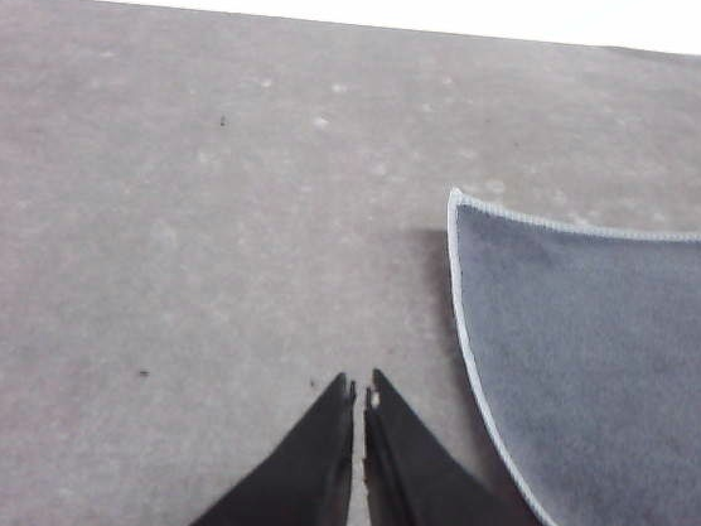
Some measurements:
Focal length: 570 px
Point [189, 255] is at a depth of 31.9 cm.
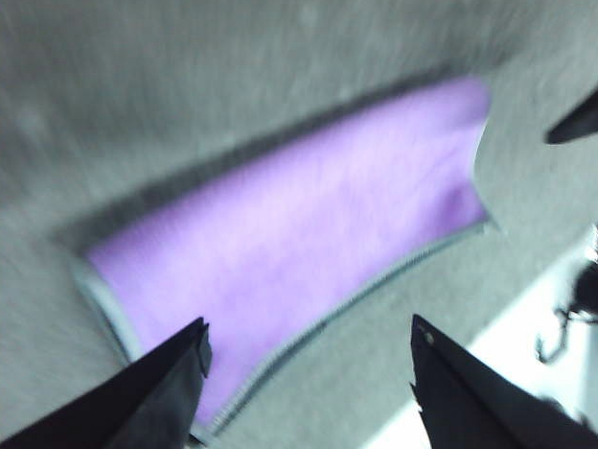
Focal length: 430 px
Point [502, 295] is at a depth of 43.6 cm.
